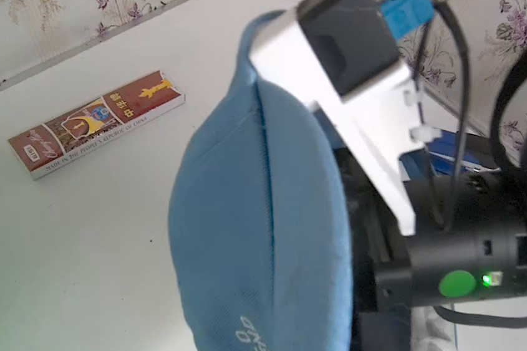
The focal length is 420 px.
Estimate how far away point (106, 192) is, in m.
0.46
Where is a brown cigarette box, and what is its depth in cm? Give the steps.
Pixel: (56, 142)
Edges: (20, 160), (171, 84)
Span in pixels = √((171 − 20)² + (160 − 84)²) = 169 px
Real span ≈ 18.4 cm
Distance from the camera = focal length × real span / span in pixels = 420 × 18.4 / 169 = 45.7 cm
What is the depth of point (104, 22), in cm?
58.5
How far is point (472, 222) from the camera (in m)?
0.18
